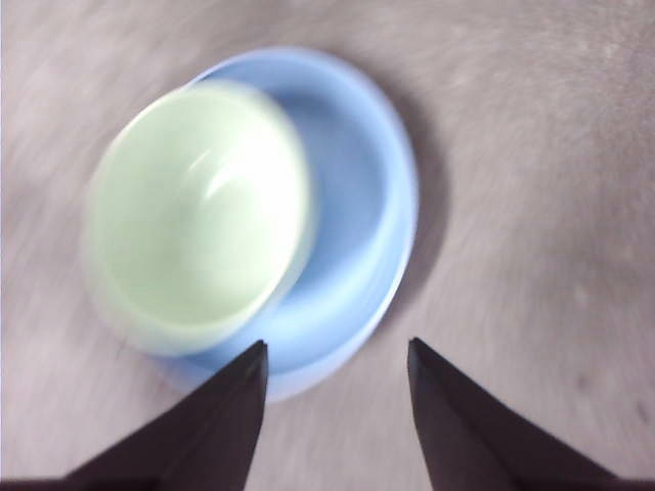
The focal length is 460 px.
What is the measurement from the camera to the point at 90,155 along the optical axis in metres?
0.357

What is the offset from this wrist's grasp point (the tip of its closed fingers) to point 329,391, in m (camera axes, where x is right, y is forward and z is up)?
(-0.005, 0.129, -0.051)

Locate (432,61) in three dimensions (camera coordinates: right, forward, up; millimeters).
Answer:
(53, 256, 101)

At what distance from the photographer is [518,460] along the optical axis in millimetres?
70

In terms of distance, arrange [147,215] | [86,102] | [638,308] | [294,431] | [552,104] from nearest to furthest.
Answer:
[638,308] → [552,104] → [294,431] → [147,215] → [86,102]

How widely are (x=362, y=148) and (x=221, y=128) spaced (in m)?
0.081

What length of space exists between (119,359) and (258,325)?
0.114 m

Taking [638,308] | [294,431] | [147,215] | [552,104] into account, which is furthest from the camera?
[147,215]

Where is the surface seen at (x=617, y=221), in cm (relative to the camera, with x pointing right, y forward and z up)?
(12.7, 20.9, 1.0)

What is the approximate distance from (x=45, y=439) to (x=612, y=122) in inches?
16.02

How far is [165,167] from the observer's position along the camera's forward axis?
10.95 inches

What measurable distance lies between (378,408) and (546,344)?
8.8 cm

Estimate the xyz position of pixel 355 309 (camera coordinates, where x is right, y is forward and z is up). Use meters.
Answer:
(0.011, 0.243, -0.035)

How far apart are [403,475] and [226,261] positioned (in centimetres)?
15.5

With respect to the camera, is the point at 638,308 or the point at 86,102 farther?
the point at 86,102

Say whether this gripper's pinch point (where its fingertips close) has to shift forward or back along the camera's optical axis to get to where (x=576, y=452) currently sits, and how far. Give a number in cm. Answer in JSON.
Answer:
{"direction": "back", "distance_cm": 5.1}

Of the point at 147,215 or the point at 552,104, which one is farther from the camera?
the point at 147,215

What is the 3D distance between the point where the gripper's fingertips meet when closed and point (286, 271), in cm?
9.5

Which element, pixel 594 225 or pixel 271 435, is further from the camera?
pixel 271 435

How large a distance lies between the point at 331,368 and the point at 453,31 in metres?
0.197

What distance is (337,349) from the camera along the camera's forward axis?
9.22 inches

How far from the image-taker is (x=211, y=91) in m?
0.238

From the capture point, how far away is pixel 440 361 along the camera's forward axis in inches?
4.19

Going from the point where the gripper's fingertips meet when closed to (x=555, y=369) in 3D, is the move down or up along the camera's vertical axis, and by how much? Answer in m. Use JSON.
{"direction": "down", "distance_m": 0.027}

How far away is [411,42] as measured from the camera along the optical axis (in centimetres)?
26.2

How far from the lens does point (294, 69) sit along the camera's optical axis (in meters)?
0.270

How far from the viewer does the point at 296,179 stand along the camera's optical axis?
21.8 centimetres
